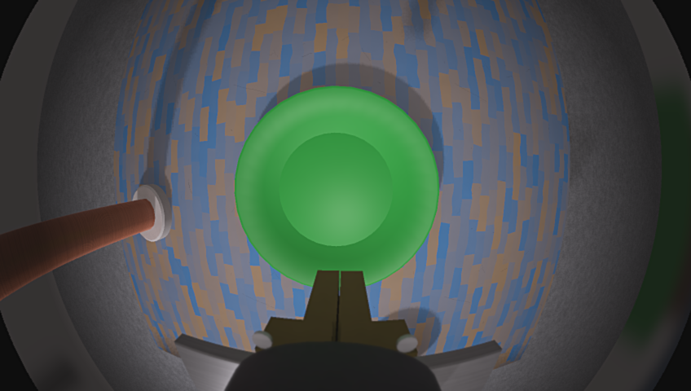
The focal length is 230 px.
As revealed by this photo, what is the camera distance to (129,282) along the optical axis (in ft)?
3.271

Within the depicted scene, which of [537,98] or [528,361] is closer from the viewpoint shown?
[537,98]

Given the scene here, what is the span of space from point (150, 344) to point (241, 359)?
7.300 feet

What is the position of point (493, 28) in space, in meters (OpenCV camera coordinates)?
(0.231, -0.262, 0.231)

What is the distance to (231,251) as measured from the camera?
27.7 cm

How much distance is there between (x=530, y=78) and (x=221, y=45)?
47.5 centimetres

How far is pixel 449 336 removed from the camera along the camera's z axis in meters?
0.288

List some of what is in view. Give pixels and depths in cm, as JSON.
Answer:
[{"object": "plate", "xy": [336, 185], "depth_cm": 26.0}]

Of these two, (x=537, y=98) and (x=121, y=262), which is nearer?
(x=537, y=98)

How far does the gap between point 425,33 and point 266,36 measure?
21.5 cm

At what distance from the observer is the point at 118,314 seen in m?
1.053

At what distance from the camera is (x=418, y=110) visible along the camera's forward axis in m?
0.252

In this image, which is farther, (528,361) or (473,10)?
(528,361)

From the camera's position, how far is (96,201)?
0.938 metres

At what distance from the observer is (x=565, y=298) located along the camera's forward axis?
3.137ft

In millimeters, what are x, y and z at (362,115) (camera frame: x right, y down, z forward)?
(19, -89, 241)

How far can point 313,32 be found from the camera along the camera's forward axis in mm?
242

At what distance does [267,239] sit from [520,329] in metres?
0.476
